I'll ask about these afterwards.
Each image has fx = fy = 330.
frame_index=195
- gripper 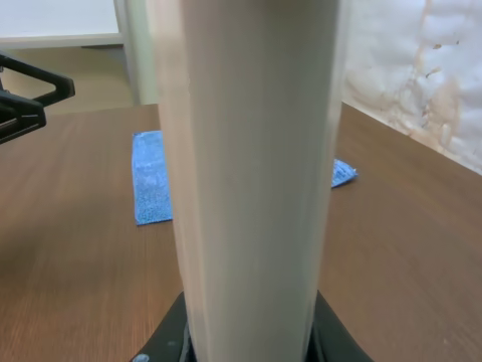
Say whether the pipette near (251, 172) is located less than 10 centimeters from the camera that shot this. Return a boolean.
True

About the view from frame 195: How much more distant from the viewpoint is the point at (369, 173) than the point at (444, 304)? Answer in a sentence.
The point at (369, 173) is 20.6 centimeters farther back.

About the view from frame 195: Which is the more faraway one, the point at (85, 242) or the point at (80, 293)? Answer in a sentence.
That's the point at (85, 242).

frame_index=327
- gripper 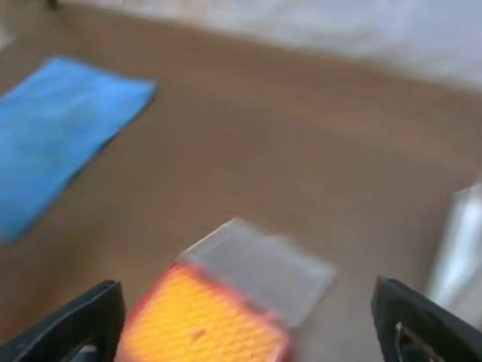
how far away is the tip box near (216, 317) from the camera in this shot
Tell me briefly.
Approximately 27.0 centimeters.

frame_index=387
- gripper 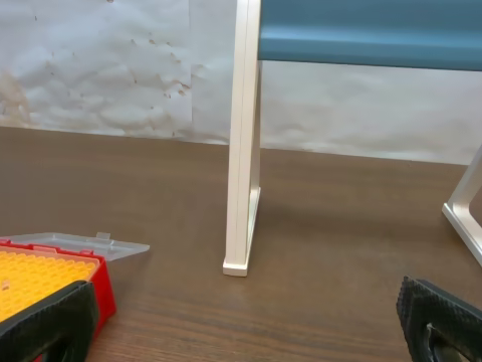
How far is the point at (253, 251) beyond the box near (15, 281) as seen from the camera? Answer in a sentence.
I'd say 12.2 centimeters.

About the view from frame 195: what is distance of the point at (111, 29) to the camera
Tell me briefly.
Approximately 125.3 centimeters.

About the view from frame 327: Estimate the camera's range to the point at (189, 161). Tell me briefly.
Close to 45.2 centimeters.

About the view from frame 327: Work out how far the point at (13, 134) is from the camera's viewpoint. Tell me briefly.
Roughly 56.3 centimeters.

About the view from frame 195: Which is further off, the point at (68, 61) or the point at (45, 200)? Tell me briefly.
the point at (68, 61)

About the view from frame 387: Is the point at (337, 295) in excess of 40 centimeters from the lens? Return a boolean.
False

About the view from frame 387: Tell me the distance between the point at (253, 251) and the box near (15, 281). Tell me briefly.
Close to 23.0 centimeters.

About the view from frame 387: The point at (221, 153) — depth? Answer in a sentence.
It's 62.1 centimeters away.

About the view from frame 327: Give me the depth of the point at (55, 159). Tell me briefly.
Looks like 50.4 centimeters.

